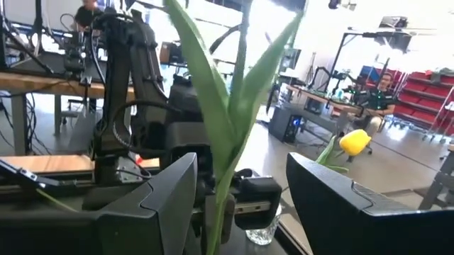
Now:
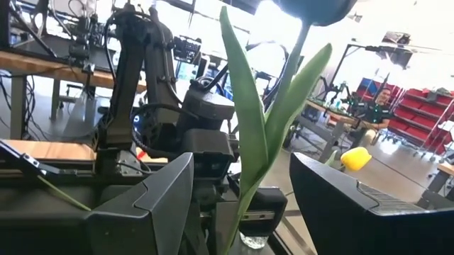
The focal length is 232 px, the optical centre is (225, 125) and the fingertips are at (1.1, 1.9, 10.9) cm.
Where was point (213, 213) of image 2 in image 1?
[203, 208]
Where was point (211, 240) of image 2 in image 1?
[203, 239]
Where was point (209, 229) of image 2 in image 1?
[202, 227]
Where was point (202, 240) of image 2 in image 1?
[194, 239]
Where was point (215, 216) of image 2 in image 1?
[205, 211]
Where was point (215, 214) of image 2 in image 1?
[204, 209]
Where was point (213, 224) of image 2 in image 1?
[204, 220]
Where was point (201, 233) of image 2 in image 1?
[193, 231]
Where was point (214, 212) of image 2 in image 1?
[204, 207]
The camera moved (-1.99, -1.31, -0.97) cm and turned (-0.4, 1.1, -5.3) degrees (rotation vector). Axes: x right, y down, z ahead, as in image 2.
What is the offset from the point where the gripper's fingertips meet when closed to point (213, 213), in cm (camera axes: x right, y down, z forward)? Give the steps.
In image 1: (203, 208)
Lens distortion: small
With the camera's turn undone = (203, 208) rotated by (0.4, -1.1, 5.3) degrees = (191, 204)
Disparity in x = 191 - 213 = -22 px
Pixels from centre = 191 - 225 = -34 px
Depth = (focal length * move right - pixels from centre * move ahead) / disparity = (232 * (-1.99) - (-34) * (-0.97)) / (-22) = (-461.68 - 32.98) / (-22) = -494.66 / (-22) = 22.5 cm
Right of the camera = (x - centre x) * depth / focal length = (213 - 225) * 22.5 / 232 = -1.2 cm
Down from the camera = (y - centre y) * depth / focal length = (213 - 125) * 22.5 / 232 = 8.5 cm
From the fingertips = (right, down, depth) - fingertips = (-1.2, 8.5, 22.5) - (1.1, 1.9, 10.9) = (-2.3, 6.6, 11.6) cm
Is that point where the fingertips would close? no
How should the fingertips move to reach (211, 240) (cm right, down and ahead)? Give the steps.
In image 1: (203, 239)
Lens distortion: small
With the camera's turn undone = (203, 239) rotated by (0.4, -1.1, 5.3) degrees = (188, 235)
Disparity in x = 188 - 211 = -23 px
Pixels from centre = 188 - 225 = -37 px
Depth = (focal length * move right - pixels from centre * move ahead) / disparity = (232 * (-1.99) - (-37) * (-0.97)) / (-23) = (-461.68 - 35.89) / (-23) = -497.57 / (-23) = 21.6 cm
Right of the camera = (x - centre x) * depth / focal length = (211 - 225) * 21.6 / 232 = -1.3 cm
Down from the camera = (y - centre y) * depth / focal length = (240 - 125) * 21.6 / 232 = 10.7 cm
From the fingertips = (right, down, depth) - fingertips = (-1.3, 10.7, 21.6) - (1.1, 1.9, 10.9) = (-2.4, 8.8, 10.7) cm
Is that point where the fingertips would close? no
